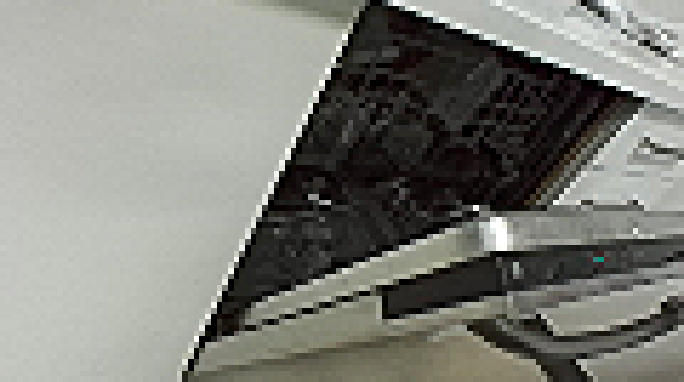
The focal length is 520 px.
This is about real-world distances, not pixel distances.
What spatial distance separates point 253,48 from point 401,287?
25.1 cm

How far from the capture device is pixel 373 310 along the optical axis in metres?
0.53

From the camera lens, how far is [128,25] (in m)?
0.39

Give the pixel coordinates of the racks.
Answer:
[436,111]

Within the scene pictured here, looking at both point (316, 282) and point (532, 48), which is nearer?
point (532, 48)

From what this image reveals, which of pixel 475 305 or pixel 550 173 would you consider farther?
pixel 550 173

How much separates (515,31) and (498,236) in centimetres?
21.2

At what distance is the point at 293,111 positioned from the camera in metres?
0.48

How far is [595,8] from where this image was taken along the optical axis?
1058 mm

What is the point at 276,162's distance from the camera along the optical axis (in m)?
0.45

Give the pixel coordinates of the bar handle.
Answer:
(612, 344)

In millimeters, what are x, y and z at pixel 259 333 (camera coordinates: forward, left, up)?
(768, 120, -210)

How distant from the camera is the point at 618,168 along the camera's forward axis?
101.5 centimetres

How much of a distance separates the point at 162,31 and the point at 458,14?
24.5cm

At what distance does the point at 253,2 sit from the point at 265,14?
0.01 meters

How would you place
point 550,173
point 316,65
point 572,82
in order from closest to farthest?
point 316,65
point 572,82
point 550,173

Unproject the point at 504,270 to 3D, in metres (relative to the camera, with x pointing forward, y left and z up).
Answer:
(0.404, -0.131, -0.064)

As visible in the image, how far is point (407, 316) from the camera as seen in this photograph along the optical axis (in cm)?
48.1

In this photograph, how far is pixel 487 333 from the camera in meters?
0.46
